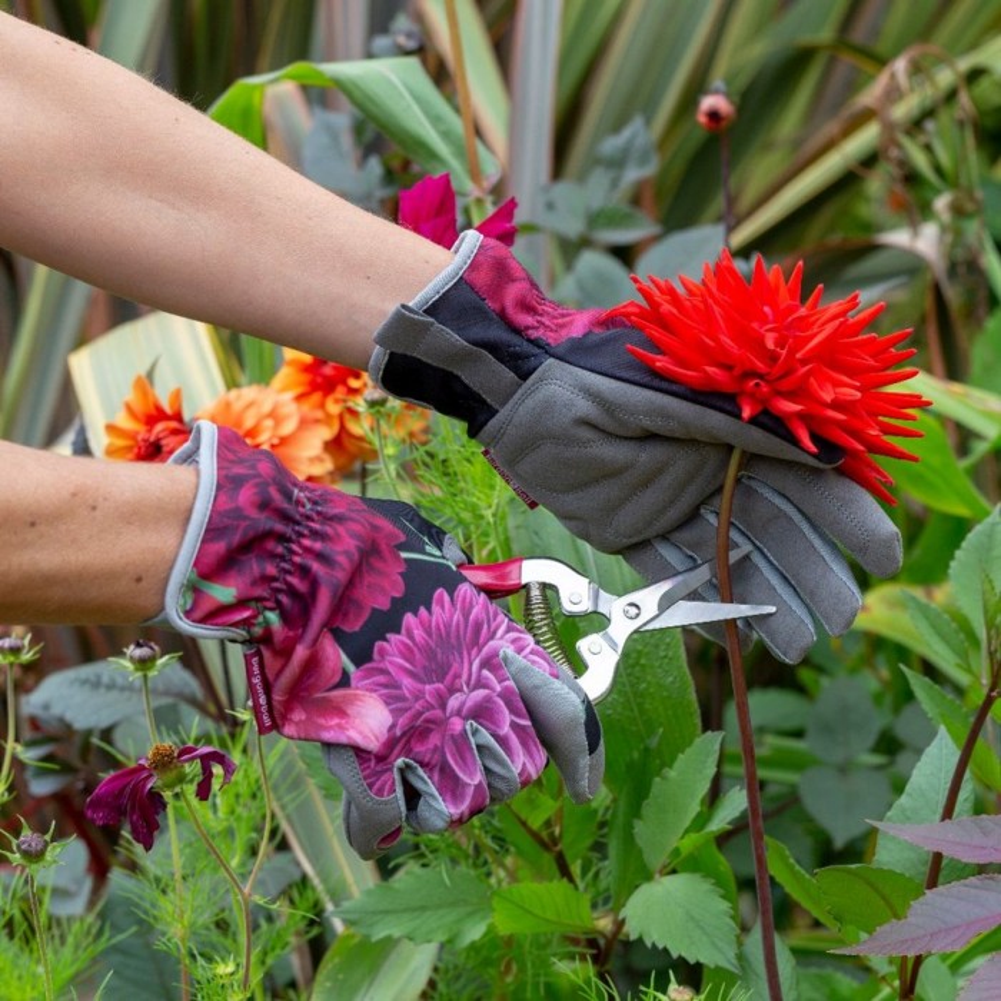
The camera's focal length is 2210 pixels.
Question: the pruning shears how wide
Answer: 4.5 centimetres

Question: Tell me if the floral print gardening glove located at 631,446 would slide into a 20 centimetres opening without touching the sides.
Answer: Yes

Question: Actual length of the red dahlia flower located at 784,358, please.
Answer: 12.7 centimetres

